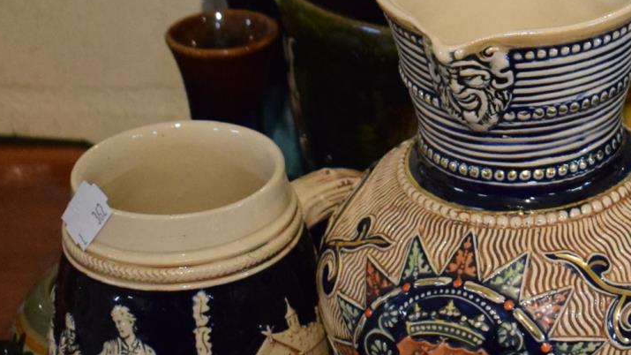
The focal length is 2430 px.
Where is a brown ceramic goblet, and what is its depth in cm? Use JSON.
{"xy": [225, 63], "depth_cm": 84.0}
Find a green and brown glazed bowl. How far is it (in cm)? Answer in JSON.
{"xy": [366, 58], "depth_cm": 82.5}
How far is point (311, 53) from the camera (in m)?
0.840
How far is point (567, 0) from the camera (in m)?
0.771
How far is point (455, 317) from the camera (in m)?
0.715
